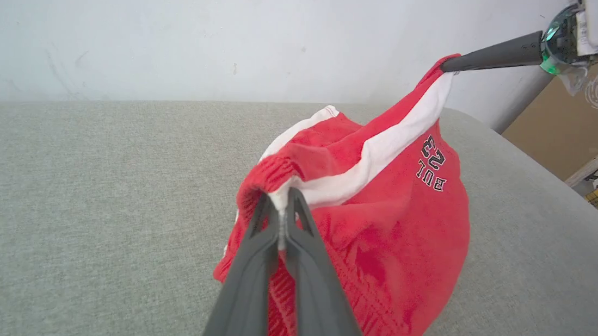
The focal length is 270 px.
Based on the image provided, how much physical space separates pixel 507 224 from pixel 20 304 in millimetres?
444

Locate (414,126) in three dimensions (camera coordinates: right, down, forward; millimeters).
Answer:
(110, -40, 257)

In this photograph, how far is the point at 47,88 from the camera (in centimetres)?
37.6

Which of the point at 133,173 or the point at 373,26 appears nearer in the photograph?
the point at 133,173

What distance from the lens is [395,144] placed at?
0.748 ft

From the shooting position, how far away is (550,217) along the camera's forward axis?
0.36 m

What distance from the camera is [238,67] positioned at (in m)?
0.47

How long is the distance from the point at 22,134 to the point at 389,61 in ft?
2.02

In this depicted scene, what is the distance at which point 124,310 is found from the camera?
14.4 centimetres

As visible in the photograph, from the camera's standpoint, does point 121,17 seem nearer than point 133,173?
No

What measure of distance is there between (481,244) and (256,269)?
0.29 m

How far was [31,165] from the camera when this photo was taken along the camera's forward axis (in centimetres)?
19.9

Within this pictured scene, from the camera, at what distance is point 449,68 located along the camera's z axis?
282mm

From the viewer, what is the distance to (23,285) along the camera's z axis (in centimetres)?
13.7

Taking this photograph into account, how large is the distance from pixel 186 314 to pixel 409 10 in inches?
23.95

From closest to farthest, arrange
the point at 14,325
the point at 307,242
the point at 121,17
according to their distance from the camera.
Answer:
the point at 307,242
the point at 14,325
the point at 121,17

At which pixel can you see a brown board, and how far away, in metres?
(558, 132), 0.837 metres

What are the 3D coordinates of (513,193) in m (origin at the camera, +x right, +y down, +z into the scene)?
(0.308, 0.036, 0.381)

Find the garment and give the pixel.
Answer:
[380,230]
